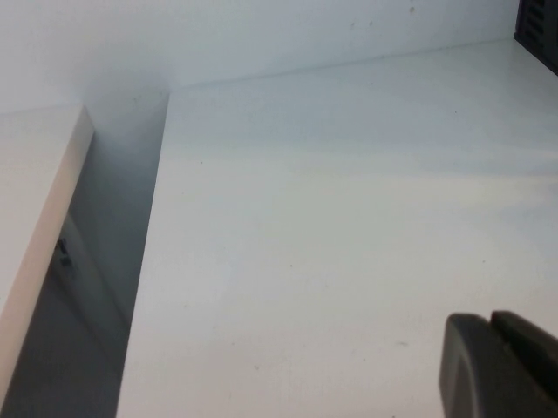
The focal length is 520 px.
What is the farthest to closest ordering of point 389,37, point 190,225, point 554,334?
point 389,37
point 190,225
point 554,334

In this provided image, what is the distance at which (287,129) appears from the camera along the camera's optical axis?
1.632 feet

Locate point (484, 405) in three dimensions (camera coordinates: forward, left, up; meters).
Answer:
(0.076, -0.030, -0.027)

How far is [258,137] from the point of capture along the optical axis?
495 mm

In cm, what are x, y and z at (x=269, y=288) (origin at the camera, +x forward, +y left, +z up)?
(34.8, 0.4, -4.8)

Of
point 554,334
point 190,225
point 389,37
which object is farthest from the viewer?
point 389,37

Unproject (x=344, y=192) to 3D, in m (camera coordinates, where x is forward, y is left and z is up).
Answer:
(0.415, -0.055, 0.018)

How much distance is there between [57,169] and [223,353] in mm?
288

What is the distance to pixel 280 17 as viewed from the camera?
55.0 cm

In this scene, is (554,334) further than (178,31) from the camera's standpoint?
No

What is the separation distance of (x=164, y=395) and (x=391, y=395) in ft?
0.408

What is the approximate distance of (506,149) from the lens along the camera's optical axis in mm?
433

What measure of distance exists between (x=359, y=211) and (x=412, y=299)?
9.1 cm

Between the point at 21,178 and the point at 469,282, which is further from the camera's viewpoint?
the point at 21,178

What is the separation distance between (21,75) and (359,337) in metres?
0.473

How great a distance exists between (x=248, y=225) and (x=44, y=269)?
0.576 feet

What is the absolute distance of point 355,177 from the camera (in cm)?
42.9

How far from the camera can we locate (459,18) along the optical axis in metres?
0.565

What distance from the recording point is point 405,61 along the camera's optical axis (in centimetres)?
56.9

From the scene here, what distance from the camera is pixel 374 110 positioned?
503mm

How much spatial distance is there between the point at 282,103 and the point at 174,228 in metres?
0.197

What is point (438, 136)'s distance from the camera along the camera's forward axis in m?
0.459
